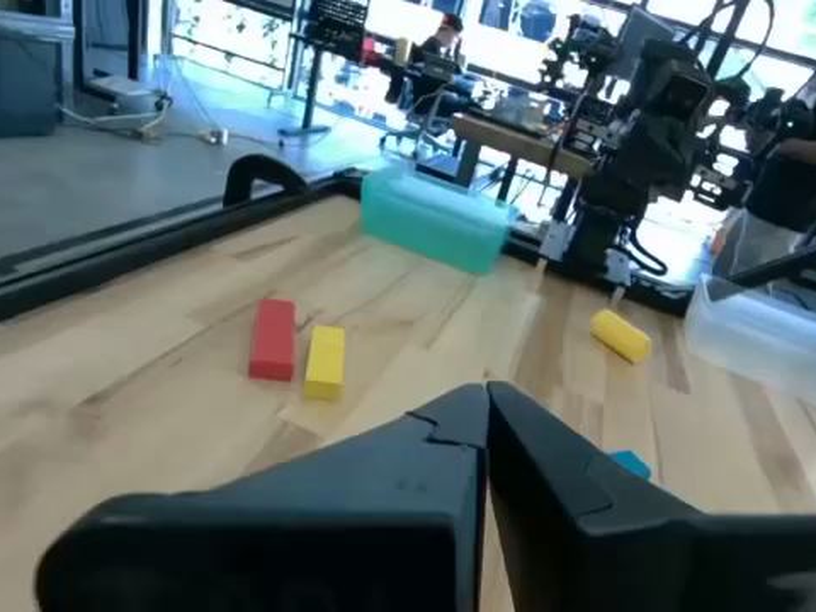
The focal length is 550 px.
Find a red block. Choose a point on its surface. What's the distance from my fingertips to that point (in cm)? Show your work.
Where the fingertips would meet: pixel (483, 408), depth ≈ 11.0 cm
Red block: pixel (274, 323), depth ≈ 41.6 cm
Forward = object depth − fingertip depth = 41.6 − 11.0 = 30.6 cm
Right of the fingertips ≈ -12.9 cm
Down from the fingertips ≈ -1.0 cm
Total distance = √(forward² + right² + down²) = √(30.6² + (-12.9)² + (-1.0)²) = 33.2 cm
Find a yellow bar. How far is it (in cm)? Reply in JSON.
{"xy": [327, 340], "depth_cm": 41.6}
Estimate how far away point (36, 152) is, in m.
2.786
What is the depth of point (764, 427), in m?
0.517
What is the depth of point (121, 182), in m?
2.742
